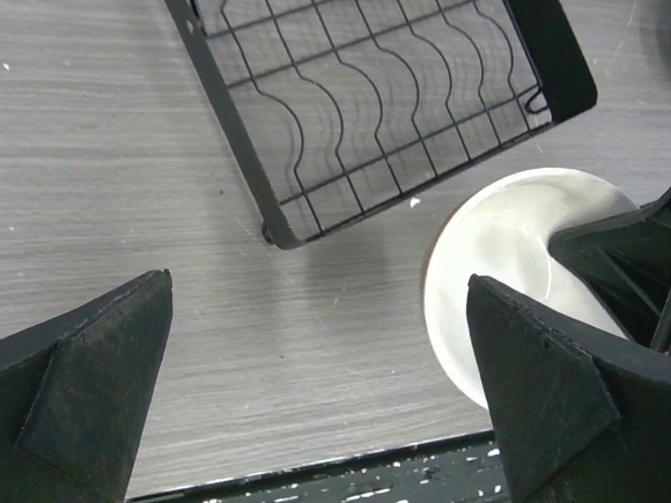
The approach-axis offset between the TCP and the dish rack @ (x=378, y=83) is 27 cm.
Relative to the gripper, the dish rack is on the right.
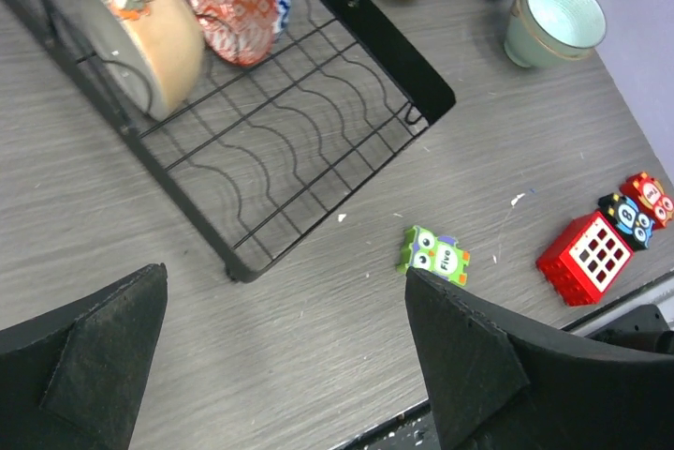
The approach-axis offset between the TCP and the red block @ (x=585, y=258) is 17 cm.
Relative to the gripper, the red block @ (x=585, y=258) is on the right.
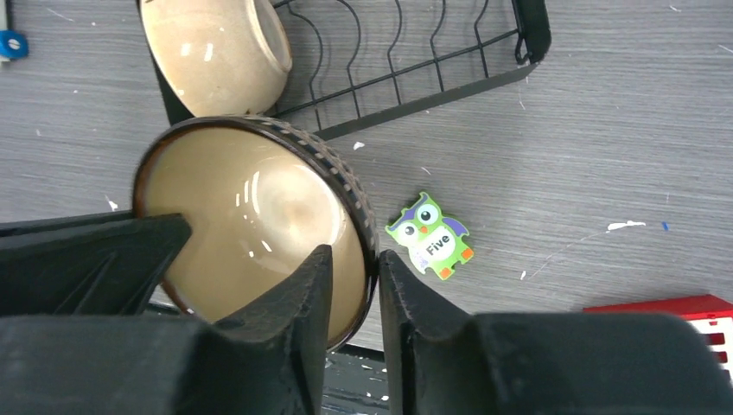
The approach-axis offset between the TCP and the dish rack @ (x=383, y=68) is 22 cm.
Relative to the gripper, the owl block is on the right.
